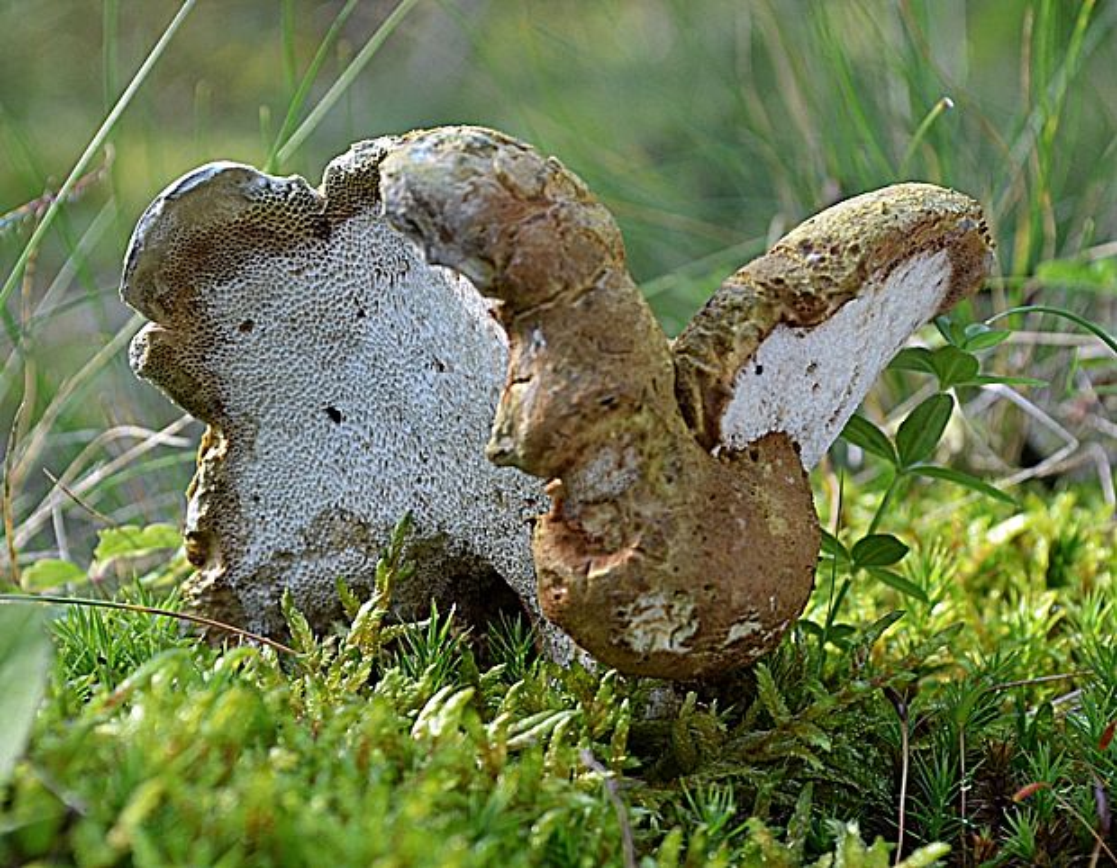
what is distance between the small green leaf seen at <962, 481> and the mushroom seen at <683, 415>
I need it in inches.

2.6in

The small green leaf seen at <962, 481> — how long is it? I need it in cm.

1.5cm

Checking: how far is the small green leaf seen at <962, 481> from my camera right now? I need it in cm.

25.8cm

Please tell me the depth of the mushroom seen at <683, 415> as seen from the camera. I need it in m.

0.208m

